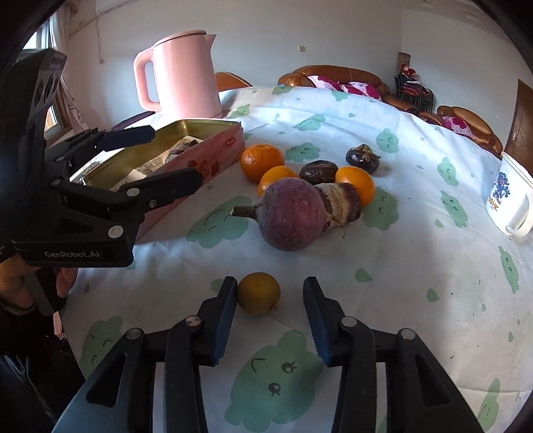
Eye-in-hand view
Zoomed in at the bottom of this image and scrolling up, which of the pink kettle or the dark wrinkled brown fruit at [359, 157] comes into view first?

The dark wrinkled brown fruit

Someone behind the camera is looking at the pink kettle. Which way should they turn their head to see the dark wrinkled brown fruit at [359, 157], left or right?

Right

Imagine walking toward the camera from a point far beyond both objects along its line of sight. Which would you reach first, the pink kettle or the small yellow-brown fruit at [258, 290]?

The pink kettle

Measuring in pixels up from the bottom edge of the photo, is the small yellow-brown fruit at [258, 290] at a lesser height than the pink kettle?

Yes

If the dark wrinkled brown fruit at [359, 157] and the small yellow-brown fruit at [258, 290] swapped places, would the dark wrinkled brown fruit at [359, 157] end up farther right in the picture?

No

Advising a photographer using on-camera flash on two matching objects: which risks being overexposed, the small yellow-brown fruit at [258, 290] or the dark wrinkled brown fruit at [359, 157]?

The small yellow-brown fruit

